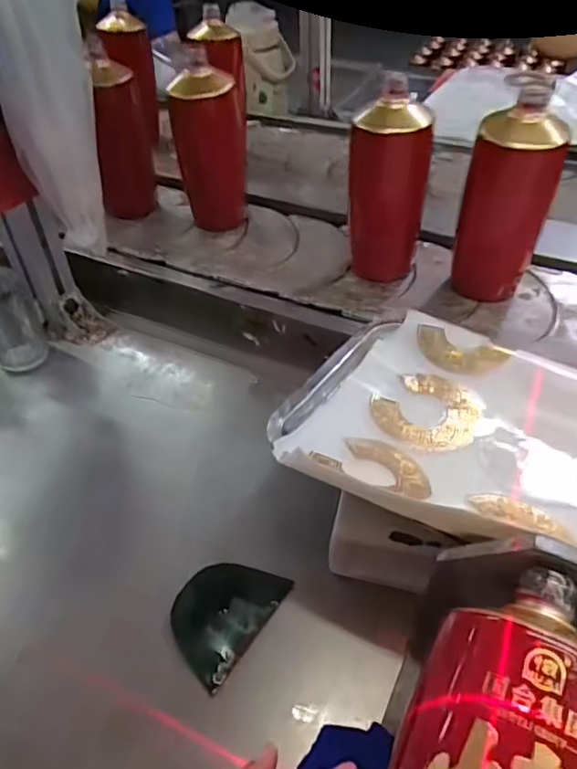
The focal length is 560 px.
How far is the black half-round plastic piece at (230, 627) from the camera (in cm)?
37.2
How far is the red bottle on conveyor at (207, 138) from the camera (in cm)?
66.2
